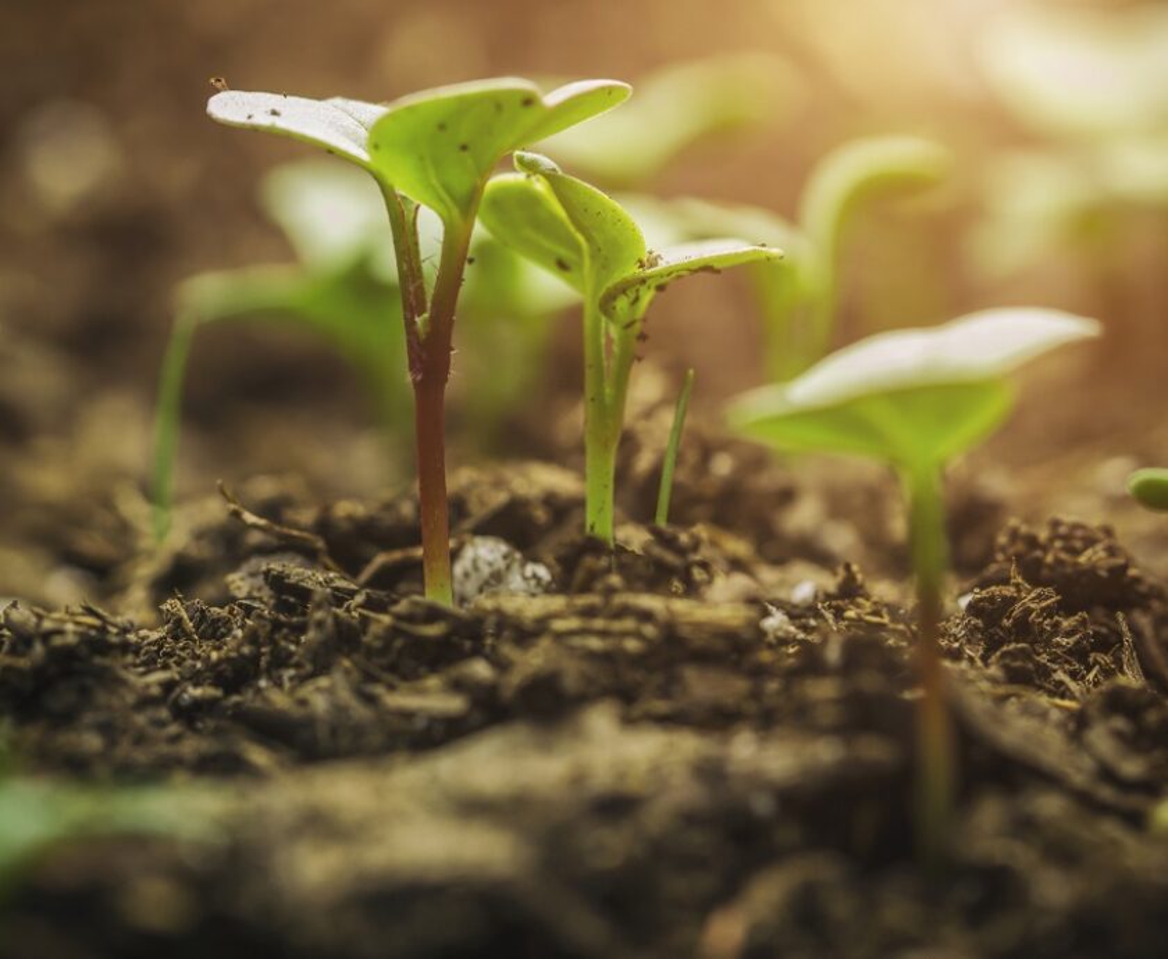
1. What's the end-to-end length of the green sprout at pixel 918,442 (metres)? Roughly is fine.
It measures roughly 0.04 meters.
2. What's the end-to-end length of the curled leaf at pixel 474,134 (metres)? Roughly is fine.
It measures roughly 0.02 meters.
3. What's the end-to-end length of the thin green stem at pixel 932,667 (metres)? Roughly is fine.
It measures roughly 0.03 meters.
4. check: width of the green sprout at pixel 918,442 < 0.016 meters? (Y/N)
N
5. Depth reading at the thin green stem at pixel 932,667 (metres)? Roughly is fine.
Roughly 0.12 meters.
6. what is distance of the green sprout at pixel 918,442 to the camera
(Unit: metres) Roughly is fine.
Roughly 0.12 meters from the viewpoint.
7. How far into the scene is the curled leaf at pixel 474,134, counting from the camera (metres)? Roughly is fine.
Roughly 0.14 meters from the viewpoint.
